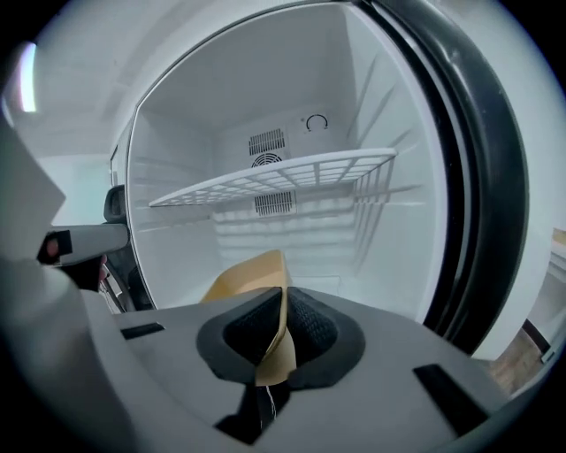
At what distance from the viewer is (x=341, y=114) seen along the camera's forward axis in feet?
0.690

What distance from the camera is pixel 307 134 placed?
0.840ft

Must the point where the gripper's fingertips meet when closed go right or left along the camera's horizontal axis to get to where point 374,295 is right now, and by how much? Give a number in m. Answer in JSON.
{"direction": "right", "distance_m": 0.139}

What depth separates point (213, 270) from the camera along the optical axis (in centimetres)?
33.6

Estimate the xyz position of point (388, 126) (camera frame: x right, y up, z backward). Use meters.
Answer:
(0.097, 0.091, -0.087)

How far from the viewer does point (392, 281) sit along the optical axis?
0.114m

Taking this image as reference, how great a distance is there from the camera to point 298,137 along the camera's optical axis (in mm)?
262

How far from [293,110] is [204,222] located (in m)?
0.347

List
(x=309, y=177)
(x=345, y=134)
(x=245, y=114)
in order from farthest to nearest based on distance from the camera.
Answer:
1. (x=245, y=114)
2. (x=345, y=134)
3. (x=309, y=177)

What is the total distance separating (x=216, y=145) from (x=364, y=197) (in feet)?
1.259

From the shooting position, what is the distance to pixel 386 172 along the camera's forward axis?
0.113 metres

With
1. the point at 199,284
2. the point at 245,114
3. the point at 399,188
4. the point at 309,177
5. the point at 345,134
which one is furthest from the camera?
the point at 199,284

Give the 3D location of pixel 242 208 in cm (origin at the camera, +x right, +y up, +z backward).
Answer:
(-10.3, 4.0, -32.6)

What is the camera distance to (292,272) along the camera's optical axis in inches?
12.61

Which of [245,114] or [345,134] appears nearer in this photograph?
[345,134]

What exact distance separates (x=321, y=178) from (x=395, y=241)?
0.124 metres

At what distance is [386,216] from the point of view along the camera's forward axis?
12.7 cm

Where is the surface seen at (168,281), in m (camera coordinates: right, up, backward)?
(-0.235, -0.117, -0.210)

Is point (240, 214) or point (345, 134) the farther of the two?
point (240, 214)

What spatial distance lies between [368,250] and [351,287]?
11.7cm

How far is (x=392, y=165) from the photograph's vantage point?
0.326 feet

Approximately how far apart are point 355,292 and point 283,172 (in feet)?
0.875

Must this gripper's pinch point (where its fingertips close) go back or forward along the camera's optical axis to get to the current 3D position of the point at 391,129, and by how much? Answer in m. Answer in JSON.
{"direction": "back", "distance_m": 0.021}

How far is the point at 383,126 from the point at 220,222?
1.258ft

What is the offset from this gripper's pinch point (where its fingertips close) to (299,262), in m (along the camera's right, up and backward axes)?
(0.044, -0.038, -0.205)

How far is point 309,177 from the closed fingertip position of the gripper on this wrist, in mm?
138

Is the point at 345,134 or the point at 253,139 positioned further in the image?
the point at 253,139
